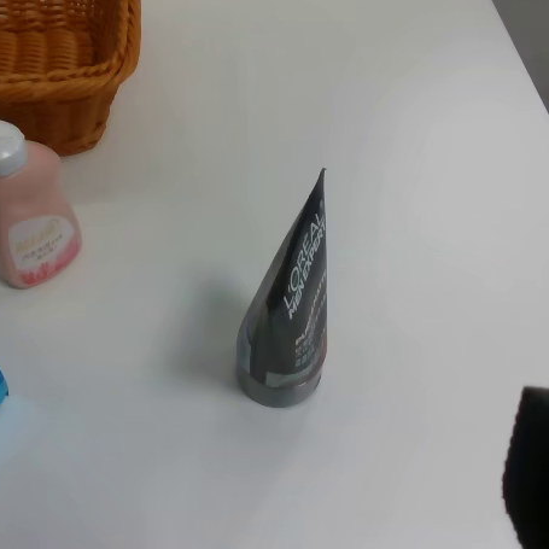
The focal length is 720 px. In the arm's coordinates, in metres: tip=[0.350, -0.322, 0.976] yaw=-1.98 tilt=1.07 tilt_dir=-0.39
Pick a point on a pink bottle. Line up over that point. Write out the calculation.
Pink bottle: pixel (34, 232)
Going straight down, the gripper lands: below the image
Error right in the image ≈ -0.105 m
Error up in the image ≈ 0.224 m
Image right, in the arm's axes = (cos(yaw), sin(yaw)) = (cos(-1.98), sin(-1.98)) = (-0.398, -0.917)
Image up, in the arm's axes = (-sin(yaw), cos(yaw)) = (0.917, -0.398)
Move = error right × image right + error up × image up = -0.105 × (-0.398, -0.917) + 0.224 × (0.917, -0.398) = (0.247, 0.007) m
Target = tip + move = (0.350, -0.322) + (0.247, 0.007) = (0.597, -0.315) m
Distance to move = √(0.247² + 0.007²) = 0.247 m
Lined up before the move (within 0.02 m)? 0.247 ≥ 0.02, so no
